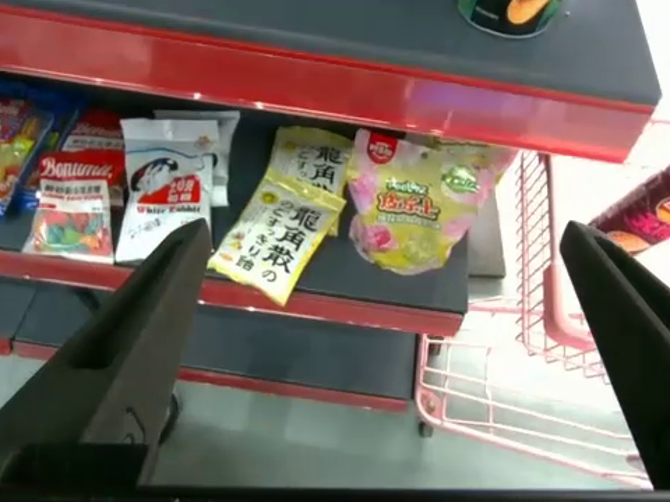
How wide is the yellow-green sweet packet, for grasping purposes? 12 cm
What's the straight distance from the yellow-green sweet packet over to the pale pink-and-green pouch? 21 cm
